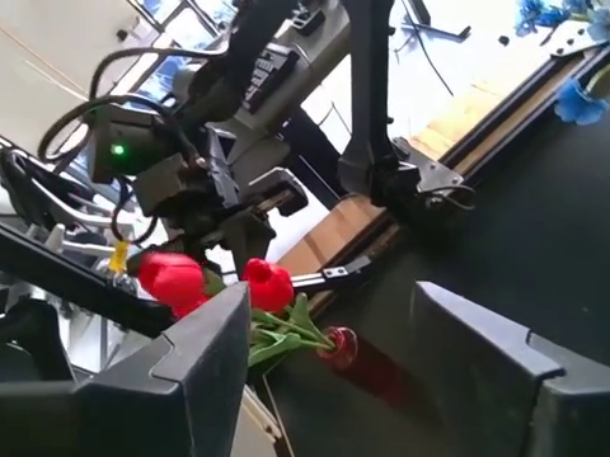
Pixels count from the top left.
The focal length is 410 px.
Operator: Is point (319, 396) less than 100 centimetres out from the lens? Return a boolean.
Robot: true
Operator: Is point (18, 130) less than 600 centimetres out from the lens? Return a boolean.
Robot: true
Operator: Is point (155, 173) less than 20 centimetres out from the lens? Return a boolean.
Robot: false
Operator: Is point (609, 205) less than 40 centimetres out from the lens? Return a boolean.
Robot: false
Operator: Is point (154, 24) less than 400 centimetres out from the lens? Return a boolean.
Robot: true
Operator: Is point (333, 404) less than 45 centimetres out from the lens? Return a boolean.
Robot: false
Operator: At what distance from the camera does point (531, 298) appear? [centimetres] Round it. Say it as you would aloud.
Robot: forty-nine centimetres
